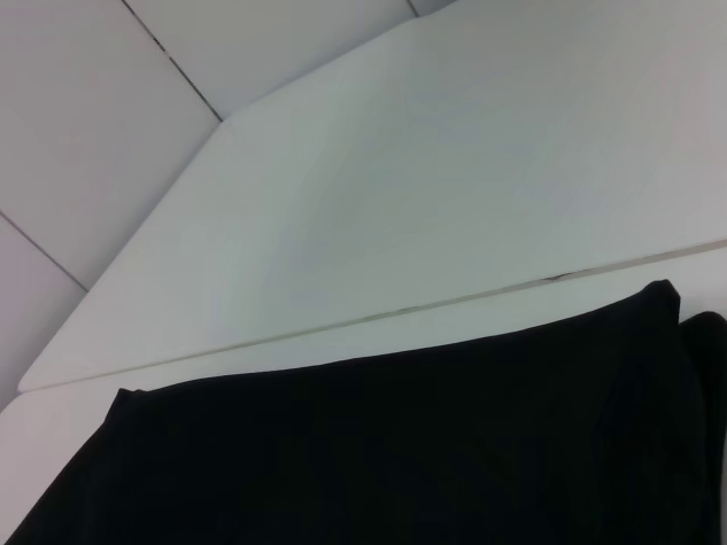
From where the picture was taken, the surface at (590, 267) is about 40.8 centimeters away.
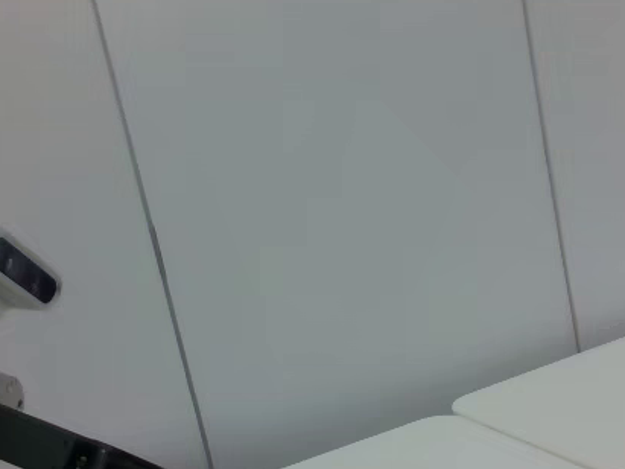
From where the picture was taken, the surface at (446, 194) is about 88.3 centimeters away.
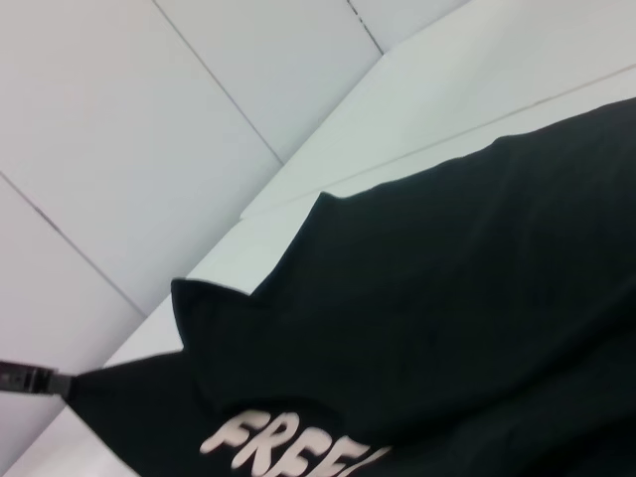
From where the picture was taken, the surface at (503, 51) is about 80.8 centimeters away.
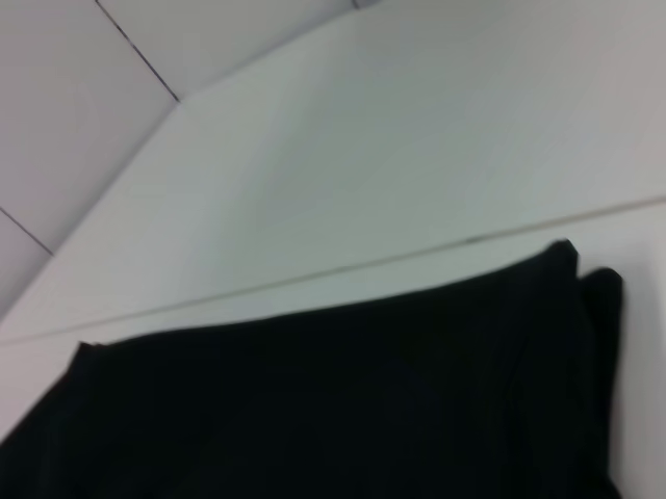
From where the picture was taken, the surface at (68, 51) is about 103.3 centimeters away.
